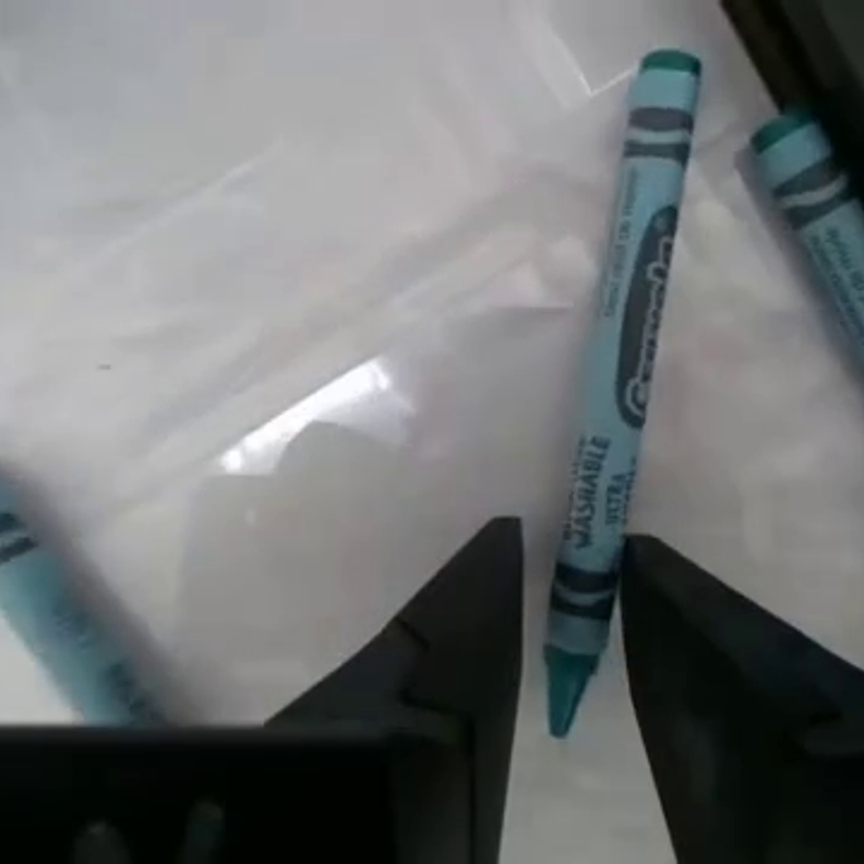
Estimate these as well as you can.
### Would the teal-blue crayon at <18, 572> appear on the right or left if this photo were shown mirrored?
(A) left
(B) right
(B)

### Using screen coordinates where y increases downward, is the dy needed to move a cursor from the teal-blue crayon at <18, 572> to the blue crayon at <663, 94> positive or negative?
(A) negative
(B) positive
(A)

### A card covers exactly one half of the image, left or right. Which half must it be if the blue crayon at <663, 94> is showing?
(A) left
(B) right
(A)

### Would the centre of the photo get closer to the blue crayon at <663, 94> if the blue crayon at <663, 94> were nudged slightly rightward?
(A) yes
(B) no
(B)

